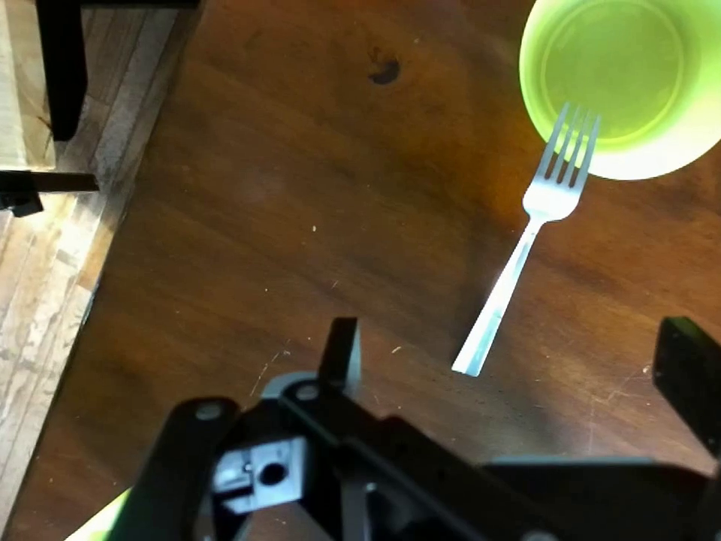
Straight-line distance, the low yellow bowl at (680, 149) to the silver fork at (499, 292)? About 13.0cm
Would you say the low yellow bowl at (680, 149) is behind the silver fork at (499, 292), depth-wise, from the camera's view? No
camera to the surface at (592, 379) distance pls About 35.9cm
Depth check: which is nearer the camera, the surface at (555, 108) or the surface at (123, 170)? The surface at (555, 108)
